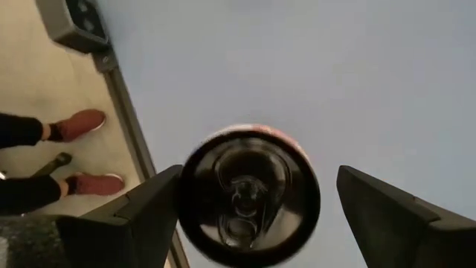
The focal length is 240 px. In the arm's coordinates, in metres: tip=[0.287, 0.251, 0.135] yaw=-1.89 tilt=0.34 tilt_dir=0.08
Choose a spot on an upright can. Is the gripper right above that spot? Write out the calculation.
Upright can: pixel (249, 195)
Going straight down, the gripper lands at: (263, 176)
Gap right in the image ≈ -0.005 m
Gap up in the image ≈ -0.004 m
Image right, in the arm's axes = (cos(yaw), sin(yaw)) = (cos(-1.89), sin(-1.89)) = (-0.314, -0.949)
Image up, in the arm's axes = (-sin(yaw), cos(yaw)) = (0.949, -0.314)
Move = gap right * image right + gap up * image up = -0.005 * (-0.314, -0.949) + (-0.004) * (0.949, -0.314) = (-0.002, 0.006) m
New position = tip + move = (0.287, 0.251) + (-0.002, 0.006) = (0.285, 0.257) m
Length of the move = sqrt((-0.002)^2 + 0.006^2) = 0.006 m
Lined up (within 0.02 m)? 0.006 < 0.02, so yes
